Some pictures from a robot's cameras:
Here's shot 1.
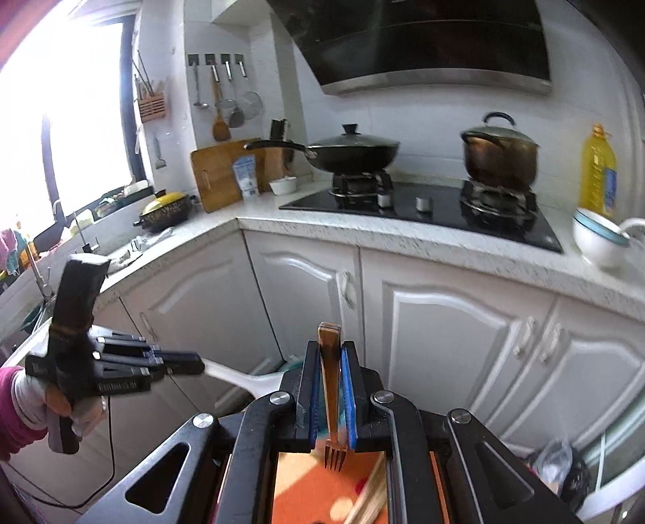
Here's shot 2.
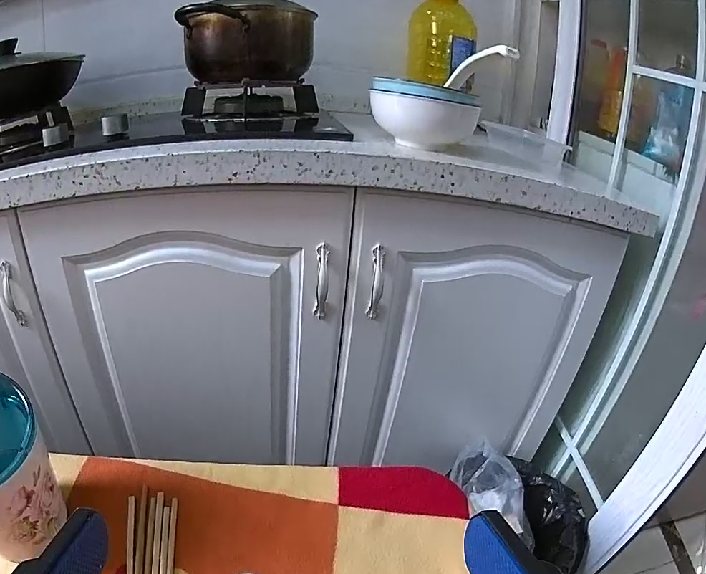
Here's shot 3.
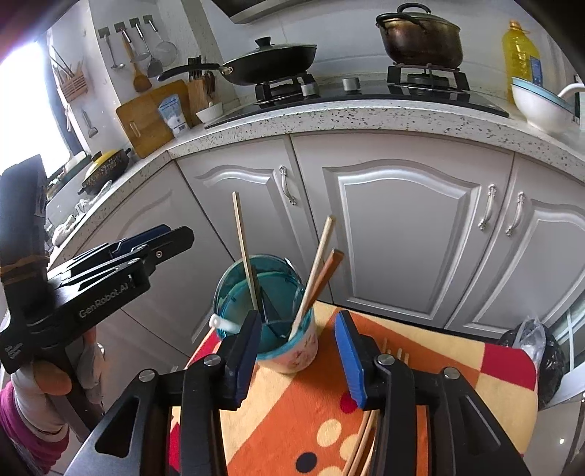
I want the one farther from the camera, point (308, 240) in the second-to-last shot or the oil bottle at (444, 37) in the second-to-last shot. oil bottle at (444, 37) in the second-to-last shot
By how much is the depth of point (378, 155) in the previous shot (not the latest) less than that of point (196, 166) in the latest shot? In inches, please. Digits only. 5
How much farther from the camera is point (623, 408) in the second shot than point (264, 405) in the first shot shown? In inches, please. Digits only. 25
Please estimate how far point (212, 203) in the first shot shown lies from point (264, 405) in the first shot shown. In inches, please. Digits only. 40
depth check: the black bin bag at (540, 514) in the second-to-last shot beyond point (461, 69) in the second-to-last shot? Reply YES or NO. YES
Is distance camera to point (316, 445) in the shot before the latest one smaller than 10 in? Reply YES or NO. NO
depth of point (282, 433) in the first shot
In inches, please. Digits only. 3
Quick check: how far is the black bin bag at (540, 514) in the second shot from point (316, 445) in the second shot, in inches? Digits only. 18
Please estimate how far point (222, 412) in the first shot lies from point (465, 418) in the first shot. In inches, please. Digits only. 43
